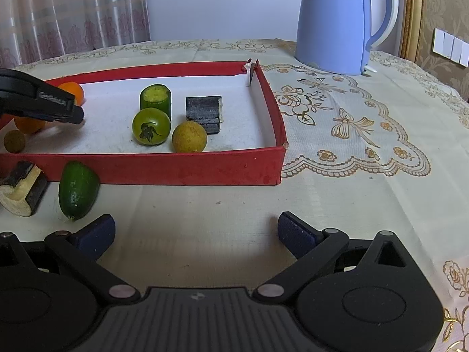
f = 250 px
To fit around the green round fruit near (151, 126), the fingers should spread 3.4 cm.
Between the green avocado-like fruit near (79, 181) and the green round fruit near (151, 126), the one that lies farther from the camera is the green round fruit.
From the lens, the blue kettle is about 36.8 cm away.
